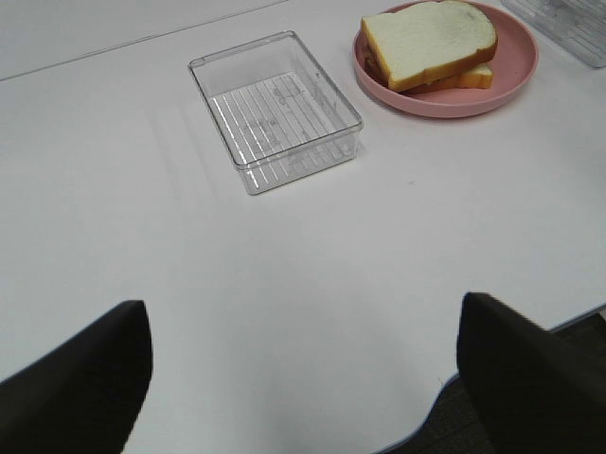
Q1. depth of the surface at (25, 32)
A rough figure will do.
A1. 70 centimetres

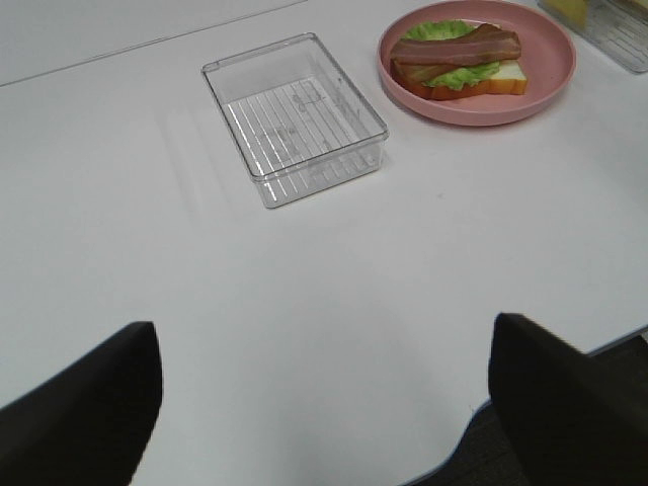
Q2. depth of the surface at (212, 214)
A rough figure will do.
A2. 47 centimetres

